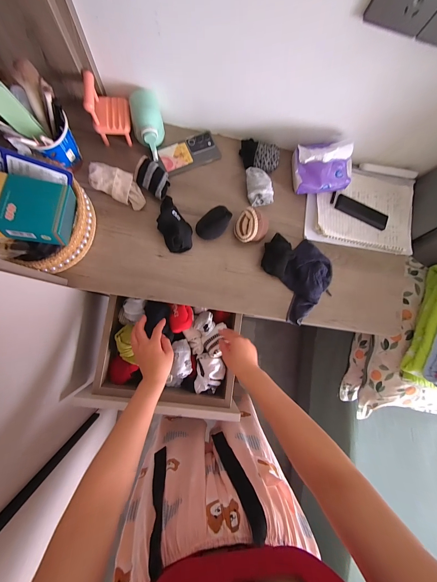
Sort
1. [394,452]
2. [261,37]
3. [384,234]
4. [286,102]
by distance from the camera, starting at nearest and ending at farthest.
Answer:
1. [261,37]
2. [286,102]
3. [384,234]
4. [394,452]

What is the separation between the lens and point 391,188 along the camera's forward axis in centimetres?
62.1

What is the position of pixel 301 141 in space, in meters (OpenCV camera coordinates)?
(0.191, -0.346, 0.566)

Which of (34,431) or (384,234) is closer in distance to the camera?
(34,431)

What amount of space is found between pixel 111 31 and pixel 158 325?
556 mm

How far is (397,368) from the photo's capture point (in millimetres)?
652

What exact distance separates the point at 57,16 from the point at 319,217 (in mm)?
583

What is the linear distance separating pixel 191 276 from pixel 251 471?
409mm

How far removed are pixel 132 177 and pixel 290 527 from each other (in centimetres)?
72.2

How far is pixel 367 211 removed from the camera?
0.610 m

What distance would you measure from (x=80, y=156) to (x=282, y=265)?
50.7cm

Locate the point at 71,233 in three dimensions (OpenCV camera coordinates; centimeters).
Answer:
(-27.6, -10.8, 46.0)

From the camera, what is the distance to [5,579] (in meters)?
0.338

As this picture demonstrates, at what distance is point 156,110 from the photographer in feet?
1.689

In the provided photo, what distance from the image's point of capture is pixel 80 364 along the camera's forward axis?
602mm

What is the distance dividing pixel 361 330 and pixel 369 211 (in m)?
0.297

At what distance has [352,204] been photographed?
1.987ft

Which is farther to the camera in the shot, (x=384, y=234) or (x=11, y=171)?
(x=384, y=234)

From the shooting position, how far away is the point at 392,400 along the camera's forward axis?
65.7 cm

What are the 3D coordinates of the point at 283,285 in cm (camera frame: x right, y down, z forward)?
(15.4, -1.2, 57.8)

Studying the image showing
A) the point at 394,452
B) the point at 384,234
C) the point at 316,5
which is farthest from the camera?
the point at 394,452

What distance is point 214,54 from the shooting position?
486 millimetres

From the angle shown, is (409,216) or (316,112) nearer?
(316,112)
